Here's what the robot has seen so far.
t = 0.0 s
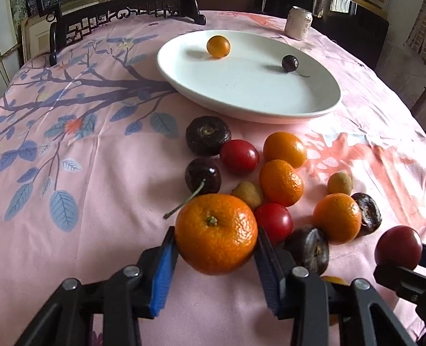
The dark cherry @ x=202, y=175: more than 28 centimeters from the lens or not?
No

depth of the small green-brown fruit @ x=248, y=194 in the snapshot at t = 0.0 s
14.8 centimeters

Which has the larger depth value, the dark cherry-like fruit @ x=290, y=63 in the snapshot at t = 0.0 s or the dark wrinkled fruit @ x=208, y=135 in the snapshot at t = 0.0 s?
The dark cherry-like fruit

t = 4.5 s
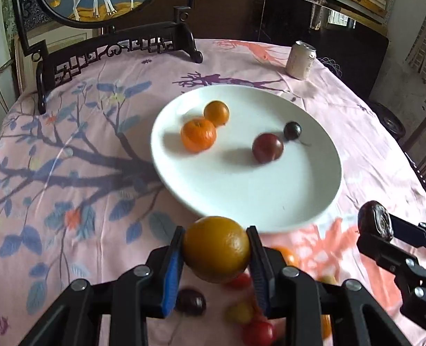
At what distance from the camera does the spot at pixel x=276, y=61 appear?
52.1 centimeters

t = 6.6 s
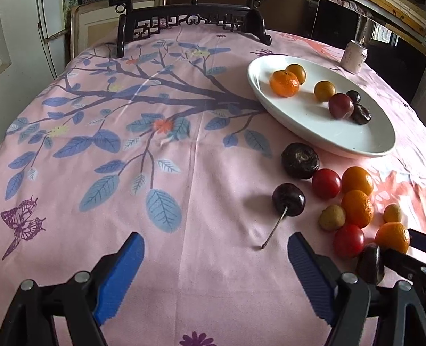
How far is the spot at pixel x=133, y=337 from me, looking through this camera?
10.7 centimeters

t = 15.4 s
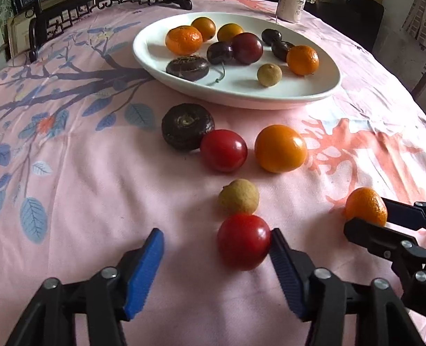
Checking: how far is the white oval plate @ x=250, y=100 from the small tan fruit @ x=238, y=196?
7.6 centimeters

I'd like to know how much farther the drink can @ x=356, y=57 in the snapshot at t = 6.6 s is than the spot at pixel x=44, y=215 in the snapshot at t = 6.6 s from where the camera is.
26.3 centimeters

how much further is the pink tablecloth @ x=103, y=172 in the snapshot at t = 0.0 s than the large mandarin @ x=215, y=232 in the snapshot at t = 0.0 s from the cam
7.2 centimeters

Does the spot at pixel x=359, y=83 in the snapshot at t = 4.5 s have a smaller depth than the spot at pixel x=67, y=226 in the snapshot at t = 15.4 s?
No

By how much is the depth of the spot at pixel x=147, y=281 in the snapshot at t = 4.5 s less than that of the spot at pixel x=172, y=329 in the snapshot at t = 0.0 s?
3.7 centimeters

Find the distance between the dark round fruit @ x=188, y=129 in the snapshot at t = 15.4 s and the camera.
15.1 centimeters

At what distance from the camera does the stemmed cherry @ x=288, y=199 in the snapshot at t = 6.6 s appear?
16.8 centimeters

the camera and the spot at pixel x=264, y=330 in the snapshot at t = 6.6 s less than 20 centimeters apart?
Yes

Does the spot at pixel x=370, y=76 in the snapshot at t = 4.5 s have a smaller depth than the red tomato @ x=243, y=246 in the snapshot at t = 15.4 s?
No

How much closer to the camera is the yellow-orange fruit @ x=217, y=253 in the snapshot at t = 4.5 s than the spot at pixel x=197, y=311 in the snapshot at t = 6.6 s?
3.0 centimeters

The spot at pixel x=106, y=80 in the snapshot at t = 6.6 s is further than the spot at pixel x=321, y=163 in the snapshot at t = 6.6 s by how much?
8.5 centimeters

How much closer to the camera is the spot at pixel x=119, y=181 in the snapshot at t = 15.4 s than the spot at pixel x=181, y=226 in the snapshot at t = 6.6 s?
2.3 centimeters

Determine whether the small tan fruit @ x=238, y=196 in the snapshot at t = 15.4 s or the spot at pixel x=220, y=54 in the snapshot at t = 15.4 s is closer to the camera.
The small tan fruit @ x=238, y=196 in the snapshot at t = 15.4 s

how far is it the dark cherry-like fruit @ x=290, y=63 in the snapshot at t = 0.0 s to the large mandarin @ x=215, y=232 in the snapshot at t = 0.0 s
29.5 centimeters

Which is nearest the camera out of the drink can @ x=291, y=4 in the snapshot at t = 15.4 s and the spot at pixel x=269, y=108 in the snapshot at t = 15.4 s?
The spot at pixel x=269, y=108 in the snapshot at t = 15.4 s

